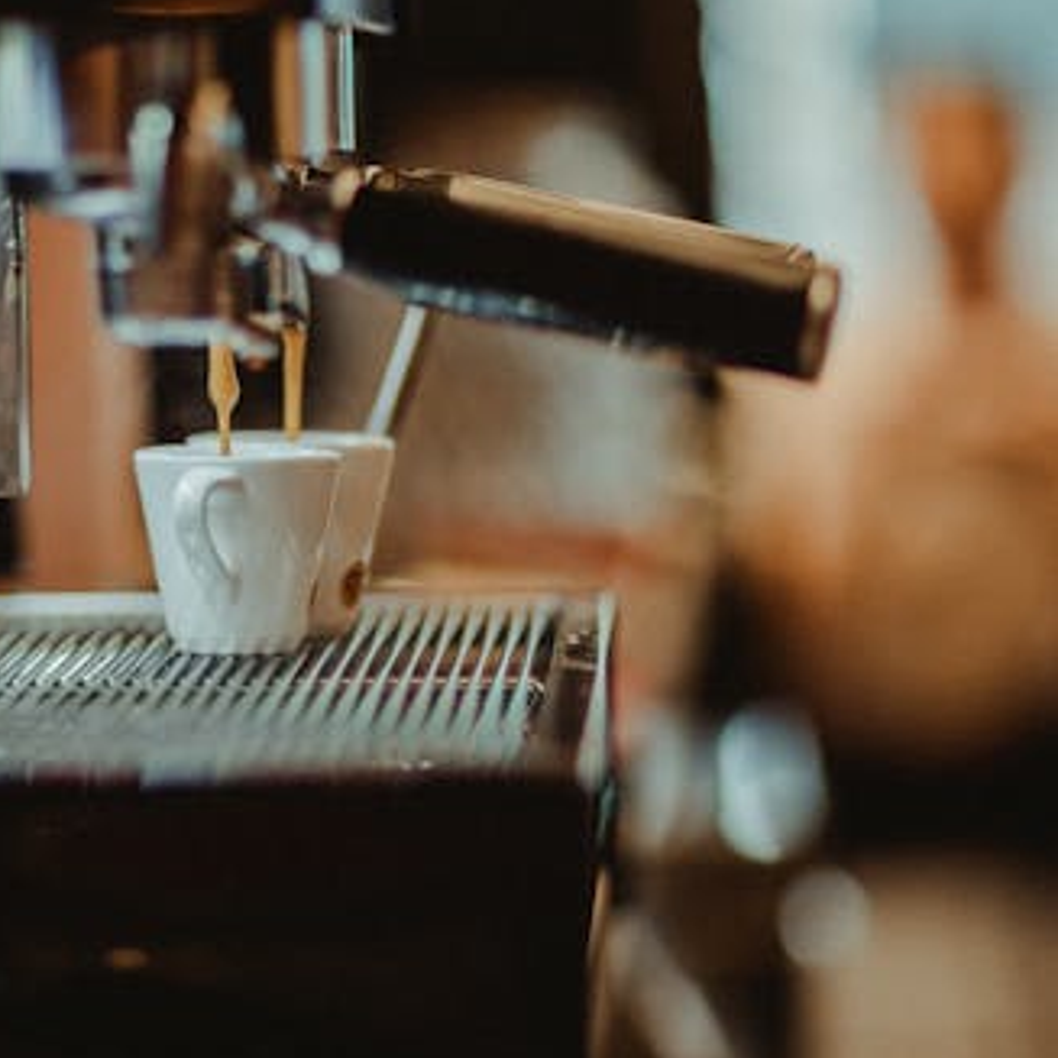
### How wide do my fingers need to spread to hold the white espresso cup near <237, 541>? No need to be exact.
0.06 m

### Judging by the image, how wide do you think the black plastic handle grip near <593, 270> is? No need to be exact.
0.03 m

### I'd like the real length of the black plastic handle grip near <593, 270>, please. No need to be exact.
0.13 m

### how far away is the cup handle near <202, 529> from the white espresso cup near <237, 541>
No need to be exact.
0.01 m

